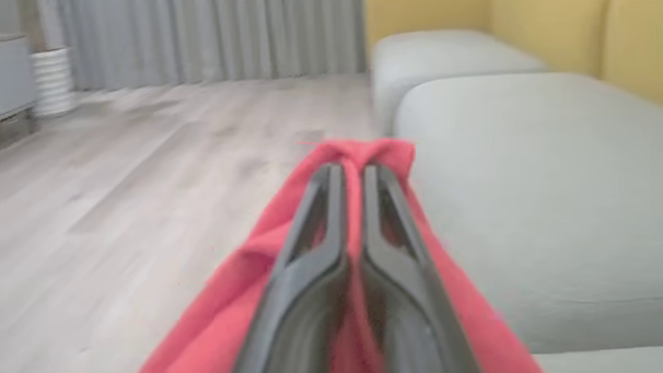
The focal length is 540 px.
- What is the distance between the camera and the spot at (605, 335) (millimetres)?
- 547 mm
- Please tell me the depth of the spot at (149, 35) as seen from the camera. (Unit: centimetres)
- 361 cm
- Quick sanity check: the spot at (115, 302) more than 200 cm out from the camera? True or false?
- False
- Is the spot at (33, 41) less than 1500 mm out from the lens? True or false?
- False
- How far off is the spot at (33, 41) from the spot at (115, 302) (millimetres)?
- 2346 mm
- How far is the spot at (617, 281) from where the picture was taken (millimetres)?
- 567 mm
